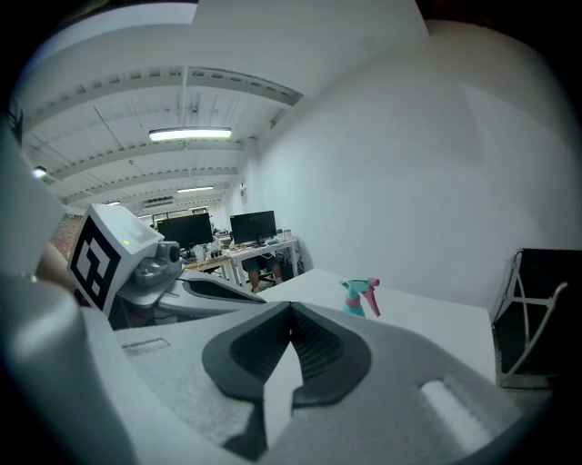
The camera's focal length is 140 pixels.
Estimate the distance from the camera to pixel [179, 273]. Use a full sentence. Pixel [179, 273] lies at roughly 12.1 centimeters from the camera.
Checking: how far is pixel [179, 273] from pixel [249, 173]? Use a full sentence. Pixel [179, 273] and pixel [249, 173] are 280.6 centimeters apart.
Need the closer of pixel [347, 157] and pixel [396, 161] to the camera. Use a full sentence. Depth-wise, of pixel [347, 157] and pixel [396, 161], the nearer is pixel [396, 161].
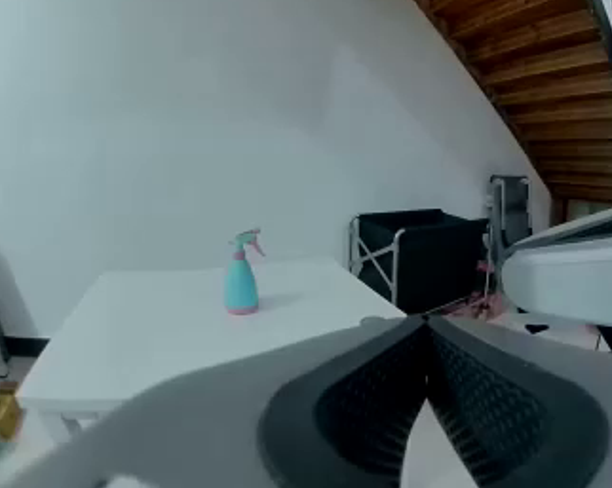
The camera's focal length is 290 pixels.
Estimate the distance from the camera to pixel [160, 223]. Use a full sentence. Pixel [160, 223] lies at roughly 156.8 centimeters from the camera.
Checking: how far is pixel [426, 105] from pixel [514, 149]? Use a full sentence. Pixel [426, 105] and pixel [514, 149] are 123.0 centimeters apart.
Need the closer of pixel [506, 215] and pixel [599, 93] to the camera. Use a full sentence. Depth-wise, of pixel [506, 215] and pixel [599, 93], the nearer is pixel [599, 93].
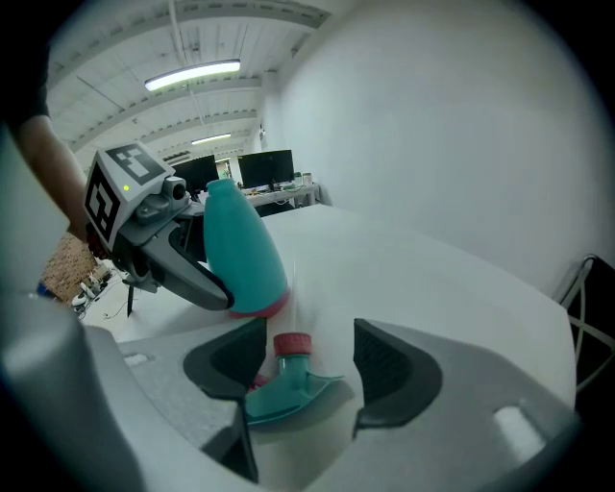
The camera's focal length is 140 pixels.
Estimate the distance from the camera to pixel [320, 291]. Use a full sentence. Pixel [320, 291] lies at roughly 17.7 centimeters from the camera.
Checking: how far is pixel [377, 176] from pixel [273, 235]? Use a full sentence. Pixel [377, 176] and pixel [273, 235] are 103.3 centimeters apart.
Need the closer of pixel [313, 366] and pixel [375, 299] to the camera. Use a full sentence. Depth-wise, of pixel [313, 366] and pixel [375, 299], the nearer is pixel [313, 366].
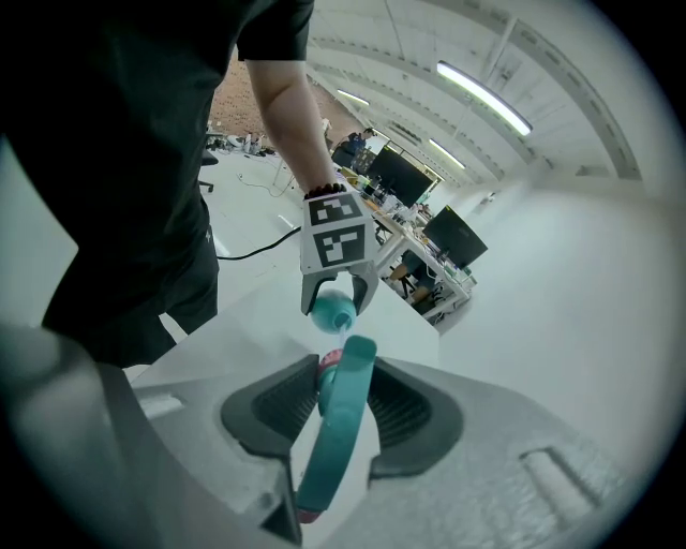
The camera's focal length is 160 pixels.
Estimate the distance from the camera to pixel [324, 325]. Use a full sentence. Pixel [324, 325] lies at roughly 26.0 centimeters from the camera.
Checking: how far is pixel [324, 325] from pixel [426, 137]? Use a full sentence. Pixel [324, 325] and pixel [426, 137] are 617.6 centimeters apart.
Need the closer of pixel [426, 137] and pixel [394, 331] to the camera. Use a full sentence. Depth-wise, of pixel [426, 137] and pixel [394, 331], the nearer is pixel [394, 331].
